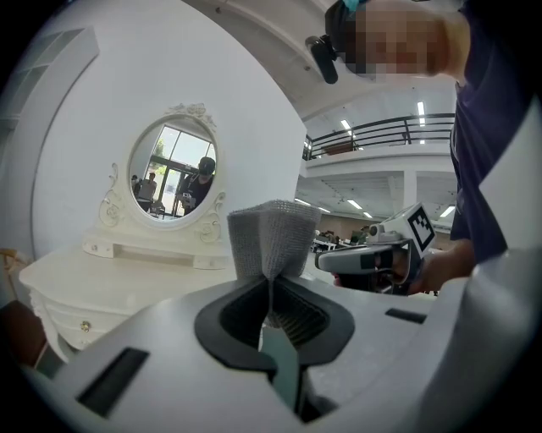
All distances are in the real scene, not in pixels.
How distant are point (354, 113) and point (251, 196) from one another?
550.7 cm

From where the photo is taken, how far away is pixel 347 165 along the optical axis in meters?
2.380

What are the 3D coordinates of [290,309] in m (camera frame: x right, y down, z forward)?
(0.015, 0.071, 0.081)

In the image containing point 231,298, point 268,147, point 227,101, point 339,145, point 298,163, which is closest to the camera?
point 231,298

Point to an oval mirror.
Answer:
(174, 170)

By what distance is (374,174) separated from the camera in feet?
6.574

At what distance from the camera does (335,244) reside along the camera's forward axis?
5669 millimetres

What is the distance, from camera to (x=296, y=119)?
1.020 meters

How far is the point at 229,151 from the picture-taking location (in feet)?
2.278

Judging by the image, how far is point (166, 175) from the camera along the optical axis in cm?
53.3

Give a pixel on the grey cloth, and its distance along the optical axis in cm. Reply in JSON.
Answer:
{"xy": [271, 241], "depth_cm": 10.3}

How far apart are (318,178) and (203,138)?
10.051 feet

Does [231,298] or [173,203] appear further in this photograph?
[173,203]

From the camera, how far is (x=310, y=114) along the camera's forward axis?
12.629 feet

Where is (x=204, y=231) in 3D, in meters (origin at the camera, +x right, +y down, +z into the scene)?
(-0.359, 0.094, 0.649)

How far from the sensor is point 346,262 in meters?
0.149

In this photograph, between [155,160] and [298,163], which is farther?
[298,163]

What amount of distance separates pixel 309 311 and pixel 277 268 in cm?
4.4

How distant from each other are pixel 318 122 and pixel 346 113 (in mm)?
1180
